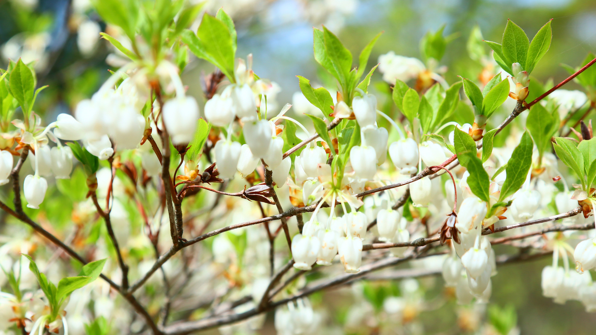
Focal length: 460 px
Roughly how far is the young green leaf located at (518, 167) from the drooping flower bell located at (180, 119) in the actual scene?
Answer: 0.075 m
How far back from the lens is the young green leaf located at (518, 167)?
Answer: 0.104 m
